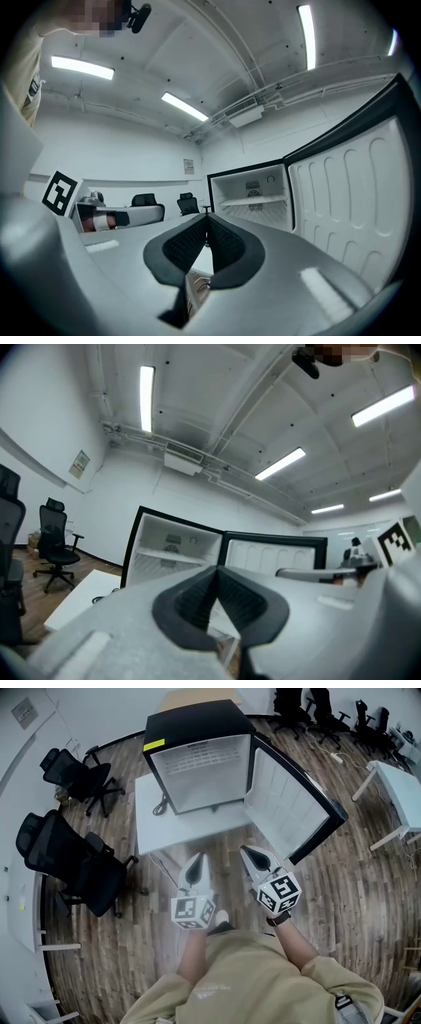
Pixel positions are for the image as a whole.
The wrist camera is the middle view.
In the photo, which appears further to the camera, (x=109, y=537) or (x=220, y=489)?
(x=220, y=489)

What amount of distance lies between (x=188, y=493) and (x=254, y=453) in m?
2.17

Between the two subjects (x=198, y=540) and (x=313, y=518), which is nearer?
(x=198, y=540)

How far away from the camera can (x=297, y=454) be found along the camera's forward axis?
163.9 centimetres

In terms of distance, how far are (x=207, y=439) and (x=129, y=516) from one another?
275.1 cm

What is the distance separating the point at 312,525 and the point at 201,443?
226.50 inches

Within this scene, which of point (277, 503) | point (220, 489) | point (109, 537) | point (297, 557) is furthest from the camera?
point (277, 503)

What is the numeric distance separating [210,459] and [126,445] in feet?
8.61

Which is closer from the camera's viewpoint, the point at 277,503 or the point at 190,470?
the point at 190,470

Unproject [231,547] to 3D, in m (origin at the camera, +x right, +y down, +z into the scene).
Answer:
(0.097, 0.163, 0.493)

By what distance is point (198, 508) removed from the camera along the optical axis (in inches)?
125.96

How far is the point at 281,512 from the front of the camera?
3976 millimetres

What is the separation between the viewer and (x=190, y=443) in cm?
271.0

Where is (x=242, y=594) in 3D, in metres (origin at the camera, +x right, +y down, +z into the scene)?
(0.023, 0.061, 0.071)

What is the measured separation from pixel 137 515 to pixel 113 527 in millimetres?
2932

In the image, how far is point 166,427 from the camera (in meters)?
2.31

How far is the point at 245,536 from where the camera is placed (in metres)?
0.46

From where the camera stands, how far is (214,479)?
10.333 ft

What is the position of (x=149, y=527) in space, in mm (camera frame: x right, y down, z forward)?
(-341, 88, 585)

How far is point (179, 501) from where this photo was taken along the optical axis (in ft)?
9.97

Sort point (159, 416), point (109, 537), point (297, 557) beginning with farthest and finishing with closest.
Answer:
1. point (109, 537)
2. point (159, 416)
3. point (297, 557)

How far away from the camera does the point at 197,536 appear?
71.9 cm

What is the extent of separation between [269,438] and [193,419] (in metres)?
1.81
